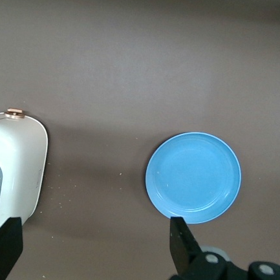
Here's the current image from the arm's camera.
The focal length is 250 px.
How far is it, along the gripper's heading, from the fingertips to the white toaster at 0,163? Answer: 21.4 centimeters
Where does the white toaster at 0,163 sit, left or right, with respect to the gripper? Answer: left
